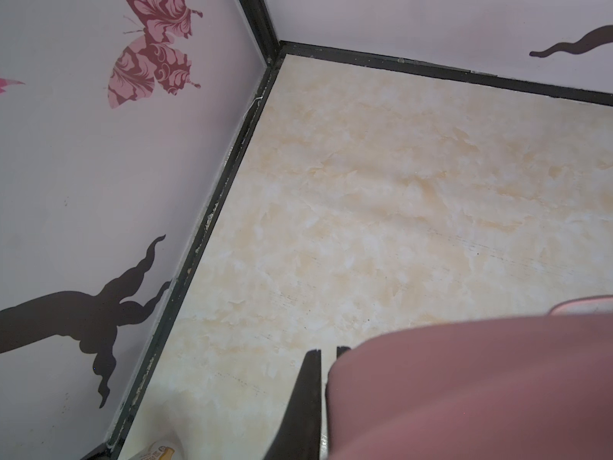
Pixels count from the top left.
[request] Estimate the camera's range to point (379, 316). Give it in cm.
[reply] Around 35.1 centimetres.
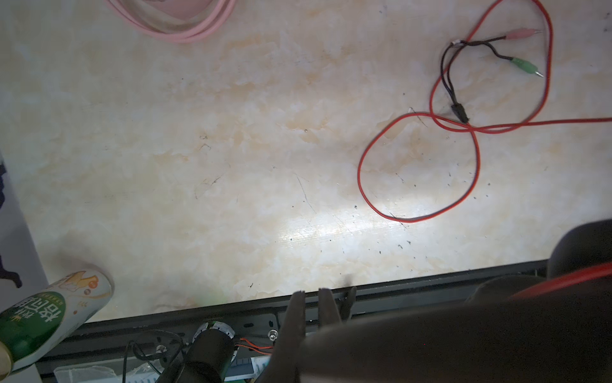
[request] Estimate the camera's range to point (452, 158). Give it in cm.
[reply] Around 30.2 centimetres.
